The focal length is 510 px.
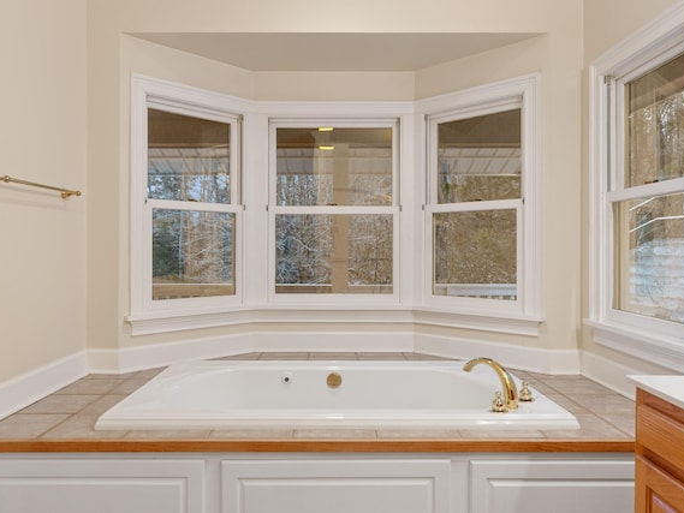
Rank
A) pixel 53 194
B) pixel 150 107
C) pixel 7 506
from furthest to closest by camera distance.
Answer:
pixel 150 107 > pixel 53 194 > pixel 7 506

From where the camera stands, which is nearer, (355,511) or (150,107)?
(355,511)

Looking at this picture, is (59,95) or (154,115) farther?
(154,115)

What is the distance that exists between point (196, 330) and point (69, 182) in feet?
3.13

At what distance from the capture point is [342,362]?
8.33 feet

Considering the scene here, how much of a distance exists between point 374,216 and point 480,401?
1209 millimetres

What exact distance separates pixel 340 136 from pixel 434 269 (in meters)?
0.94

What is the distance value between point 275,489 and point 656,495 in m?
1.04

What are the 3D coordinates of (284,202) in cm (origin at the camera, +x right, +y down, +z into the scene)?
(-34, -31, 297)

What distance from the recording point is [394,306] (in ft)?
9.50

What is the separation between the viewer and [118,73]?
2.45m

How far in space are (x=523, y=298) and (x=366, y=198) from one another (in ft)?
3.39

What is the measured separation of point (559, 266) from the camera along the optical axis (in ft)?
8.22

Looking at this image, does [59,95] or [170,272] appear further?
[170,272]

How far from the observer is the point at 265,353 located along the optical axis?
283 cm

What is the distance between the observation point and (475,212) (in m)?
2.78

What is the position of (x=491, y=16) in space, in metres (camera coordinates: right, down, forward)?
(0.72, -1.16, 2.48)

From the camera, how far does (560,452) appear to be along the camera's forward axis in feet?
5.36

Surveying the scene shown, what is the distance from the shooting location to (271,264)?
2.94 meters

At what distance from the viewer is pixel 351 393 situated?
8.08 feet

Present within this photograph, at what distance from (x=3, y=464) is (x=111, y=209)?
1234 mm

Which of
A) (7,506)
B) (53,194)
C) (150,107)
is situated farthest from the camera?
(150,107)

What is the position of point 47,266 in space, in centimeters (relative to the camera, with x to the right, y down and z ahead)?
(-123, 4, 213)
